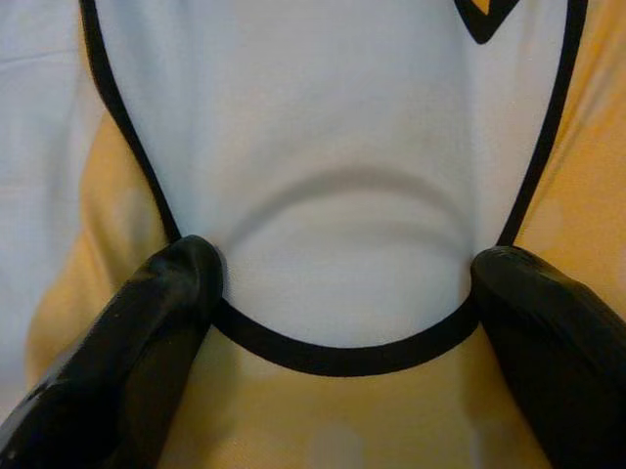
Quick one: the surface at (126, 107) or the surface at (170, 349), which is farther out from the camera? The surface at (126, 107)
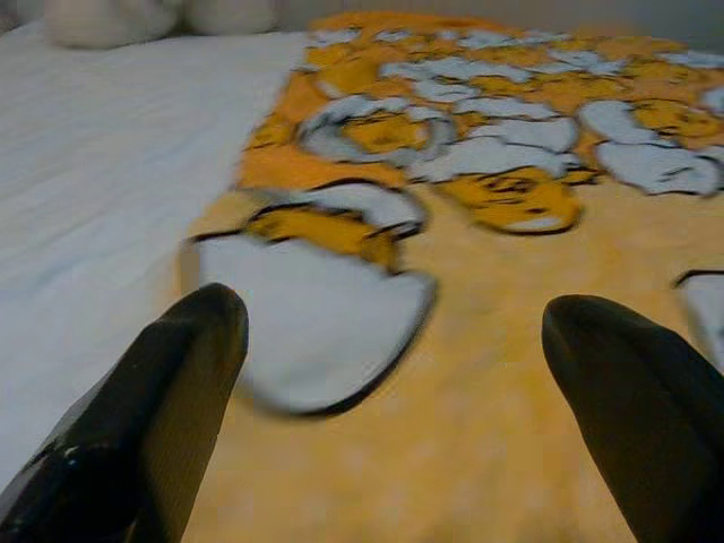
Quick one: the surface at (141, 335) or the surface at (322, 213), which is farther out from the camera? The surface at (322, 213)
